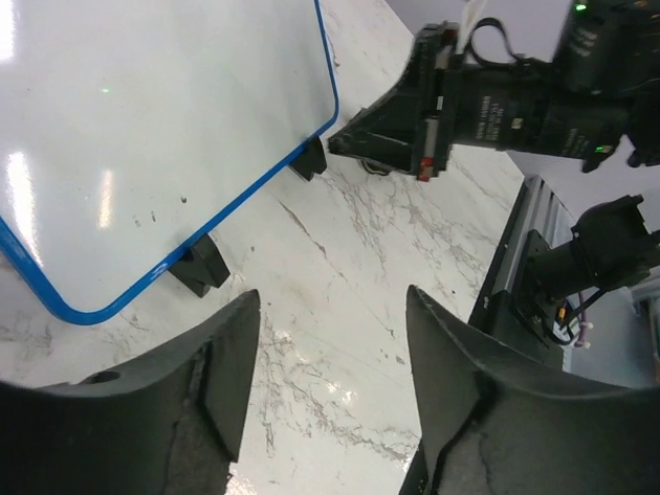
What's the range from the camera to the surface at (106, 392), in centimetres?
It's about 5.8 centimetres away.
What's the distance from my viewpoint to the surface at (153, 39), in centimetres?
Somewhere near 21.4 centimetres.
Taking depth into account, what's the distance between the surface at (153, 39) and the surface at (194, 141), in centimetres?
Roughly 5.7 centimetres in a straight line.
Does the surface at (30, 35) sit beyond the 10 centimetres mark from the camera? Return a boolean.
true
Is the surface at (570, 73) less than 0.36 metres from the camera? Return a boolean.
true
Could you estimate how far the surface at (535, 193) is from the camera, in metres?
About 0.704 metres.
